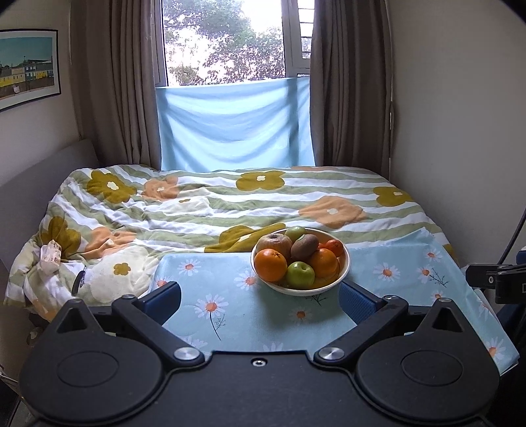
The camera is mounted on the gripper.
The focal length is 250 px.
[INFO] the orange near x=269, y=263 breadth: 5.6 cm
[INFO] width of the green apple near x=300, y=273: 5.2 cm
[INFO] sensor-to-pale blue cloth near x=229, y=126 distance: 164.7 cm
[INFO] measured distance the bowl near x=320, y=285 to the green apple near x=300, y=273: 5.7 cm
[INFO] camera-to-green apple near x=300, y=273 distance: 42.2 cm
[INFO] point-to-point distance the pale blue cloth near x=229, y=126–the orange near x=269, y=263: 147.8 cm
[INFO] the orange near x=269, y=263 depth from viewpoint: 42.0 cm
